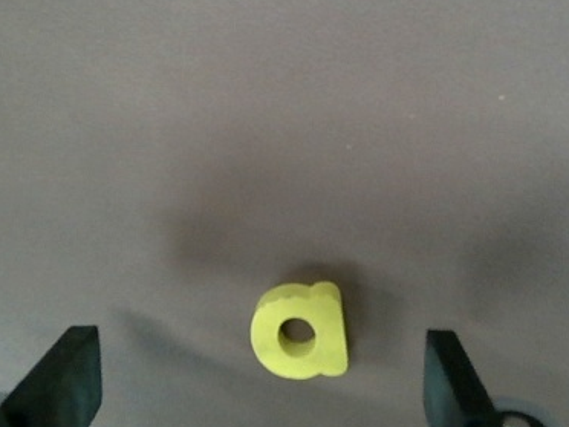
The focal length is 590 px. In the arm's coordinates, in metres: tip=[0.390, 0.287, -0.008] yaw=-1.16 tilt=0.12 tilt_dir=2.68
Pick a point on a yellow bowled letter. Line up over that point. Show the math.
Yellow bowled letter: at (302, 329)
Where the gripper would land: (267, 348)
Gap right in the picture ≈ 0.009 m
Gap up in the picture ≈ 0.006 m
Picture right, in the arm's axes = (cos(yaw), sin(yaw)) = (cos(-1.16), sin(-1.16)) = (0.399, -0.917)
Picture up, in the arm's axes = (-sin(yaw), cos(yaw)) = (0.917, 0.399)
Move = gap right × picture right + gap up × picture up = 0.009 × (0.399, -0.917) + 0.006 × (0.917, 0.399) = (0.009, -0.006) m
Target = tip + move = (0.390, 0.287) + (0.009, -0.006) = (0.399, 0.281) m
Distance to move = √(0.009² + (-0.006)²) = 0.011 m
Lined up before the move (within 0.02 m)? 0.011 < 0.02, so yes
